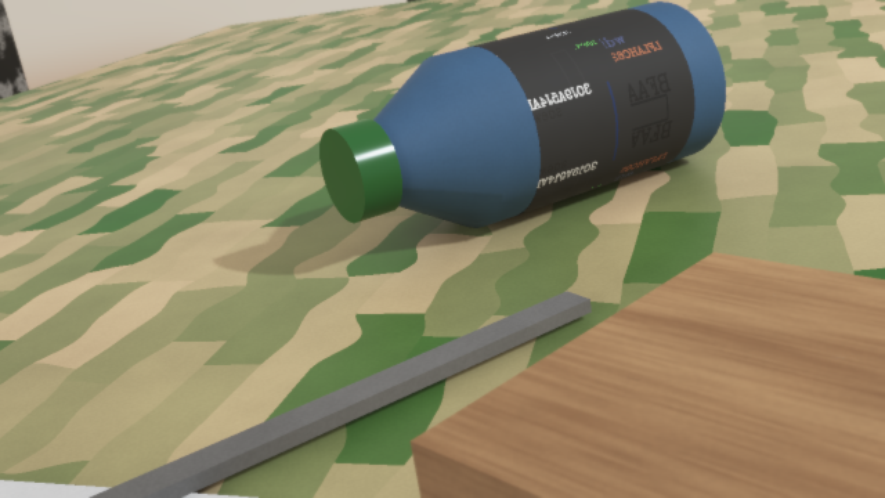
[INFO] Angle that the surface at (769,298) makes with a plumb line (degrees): 90 deg
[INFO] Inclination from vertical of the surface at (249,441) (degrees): 89 deg
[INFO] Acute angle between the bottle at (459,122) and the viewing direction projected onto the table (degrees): 62 deg
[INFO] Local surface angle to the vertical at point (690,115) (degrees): 13 deg
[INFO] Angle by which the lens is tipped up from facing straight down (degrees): 71 deg
